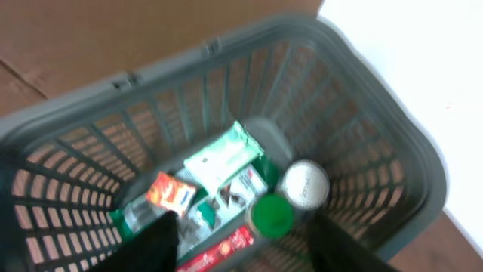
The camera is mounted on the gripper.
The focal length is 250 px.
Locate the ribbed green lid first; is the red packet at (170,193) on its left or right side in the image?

left

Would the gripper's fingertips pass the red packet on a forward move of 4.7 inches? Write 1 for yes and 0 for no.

0

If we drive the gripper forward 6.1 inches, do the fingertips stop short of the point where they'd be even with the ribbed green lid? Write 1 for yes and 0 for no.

1

